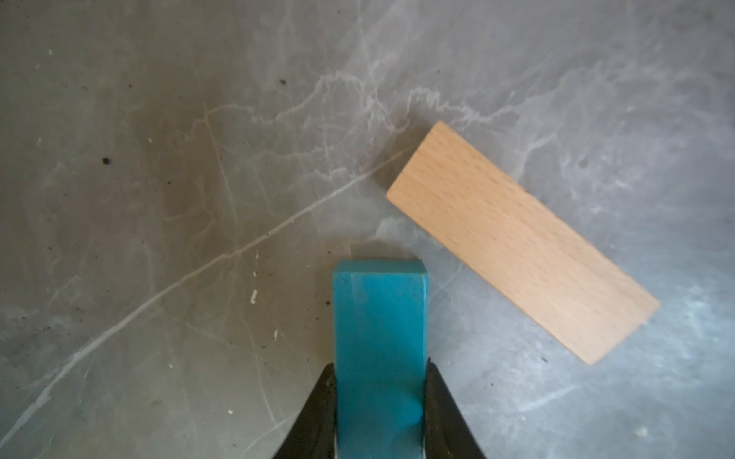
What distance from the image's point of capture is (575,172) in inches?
3.15

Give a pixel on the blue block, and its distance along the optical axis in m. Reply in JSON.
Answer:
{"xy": [380, 317], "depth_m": 0.079}

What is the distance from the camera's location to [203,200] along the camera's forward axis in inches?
4.12

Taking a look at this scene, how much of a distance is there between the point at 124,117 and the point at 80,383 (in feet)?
0.444

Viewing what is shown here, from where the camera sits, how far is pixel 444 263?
0.304 ft

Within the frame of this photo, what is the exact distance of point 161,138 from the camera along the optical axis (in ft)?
0.339

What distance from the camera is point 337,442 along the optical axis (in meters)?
0.082

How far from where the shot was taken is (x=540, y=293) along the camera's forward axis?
0.076m

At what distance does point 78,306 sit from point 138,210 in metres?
0.064

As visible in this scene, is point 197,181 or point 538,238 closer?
point 538,238

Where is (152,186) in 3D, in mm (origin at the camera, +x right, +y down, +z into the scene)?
(-94, -18, 108)

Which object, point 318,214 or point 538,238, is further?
point 318,214

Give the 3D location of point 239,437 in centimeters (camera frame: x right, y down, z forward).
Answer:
(-6.7, 9.3, 12.5)

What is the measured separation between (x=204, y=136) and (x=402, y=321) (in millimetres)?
98

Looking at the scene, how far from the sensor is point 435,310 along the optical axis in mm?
96

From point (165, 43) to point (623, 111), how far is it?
15.5 centimetres

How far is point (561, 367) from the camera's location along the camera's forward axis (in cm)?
9.2
